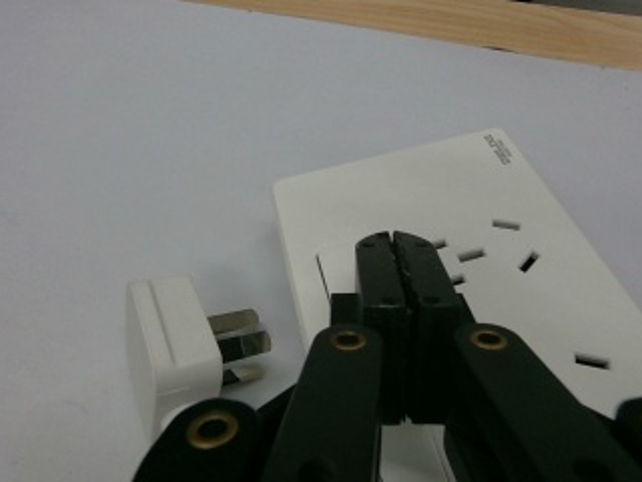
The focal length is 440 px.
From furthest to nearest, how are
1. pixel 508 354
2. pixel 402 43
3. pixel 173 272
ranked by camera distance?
1. pixel 402 43
2. pixel 173 272
3. pixel 508 354

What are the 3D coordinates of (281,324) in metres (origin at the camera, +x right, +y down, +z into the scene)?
(-0.012, 0.027, 0.143)

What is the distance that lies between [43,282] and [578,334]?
0.18m

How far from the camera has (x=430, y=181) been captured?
0.14m

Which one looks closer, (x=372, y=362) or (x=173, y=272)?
(x=372, y=362)

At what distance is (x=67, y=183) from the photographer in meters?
0.20

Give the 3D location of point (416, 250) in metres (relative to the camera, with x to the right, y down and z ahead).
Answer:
(0.021, 0.002, 0.093)

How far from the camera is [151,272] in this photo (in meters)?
0.16

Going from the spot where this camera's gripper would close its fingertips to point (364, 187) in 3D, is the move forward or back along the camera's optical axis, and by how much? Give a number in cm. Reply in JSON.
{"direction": "forward", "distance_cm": 3.0}

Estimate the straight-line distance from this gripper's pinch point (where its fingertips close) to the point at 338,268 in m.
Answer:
0.01

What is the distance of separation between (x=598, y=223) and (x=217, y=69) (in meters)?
0.20

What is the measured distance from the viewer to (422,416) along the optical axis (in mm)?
75

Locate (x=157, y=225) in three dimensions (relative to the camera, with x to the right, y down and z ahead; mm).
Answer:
(-63, -6, 175)

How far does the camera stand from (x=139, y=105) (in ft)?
0.74

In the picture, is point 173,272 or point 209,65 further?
point 209,65

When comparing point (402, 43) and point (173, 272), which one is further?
point (402, 43)

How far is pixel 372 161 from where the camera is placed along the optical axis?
14.8 cm

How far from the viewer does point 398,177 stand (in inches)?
5.59

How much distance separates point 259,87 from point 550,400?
204mm

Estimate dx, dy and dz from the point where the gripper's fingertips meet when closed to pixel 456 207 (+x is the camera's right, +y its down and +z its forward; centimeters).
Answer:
(2.5, -1.7, 2.0)

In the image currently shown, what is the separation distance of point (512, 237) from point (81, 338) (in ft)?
0.46

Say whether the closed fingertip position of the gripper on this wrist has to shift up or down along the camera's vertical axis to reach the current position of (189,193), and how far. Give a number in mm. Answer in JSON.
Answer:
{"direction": "up", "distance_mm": 26}

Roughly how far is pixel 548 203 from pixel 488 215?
19mm

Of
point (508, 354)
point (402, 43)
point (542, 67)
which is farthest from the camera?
point (402, 43)

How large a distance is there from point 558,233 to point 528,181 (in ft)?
0.07

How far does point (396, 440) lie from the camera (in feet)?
0.26

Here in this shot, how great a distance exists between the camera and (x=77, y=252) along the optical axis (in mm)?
172
